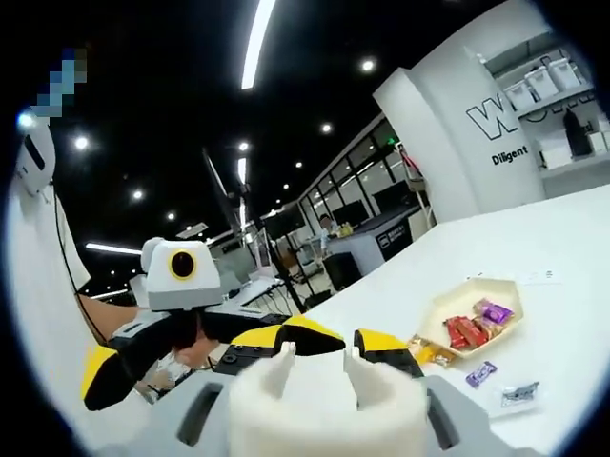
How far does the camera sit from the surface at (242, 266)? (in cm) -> 476.9
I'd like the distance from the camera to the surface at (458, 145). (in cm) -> 187.4
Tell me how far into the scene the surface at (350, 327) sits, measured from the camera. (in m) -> 0.500
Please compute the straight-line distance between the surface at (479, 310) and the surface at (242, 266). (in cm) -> 502.9
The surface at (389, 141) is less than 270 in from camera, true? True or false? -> True.
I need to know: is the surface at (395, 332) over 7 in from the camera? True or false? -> True.
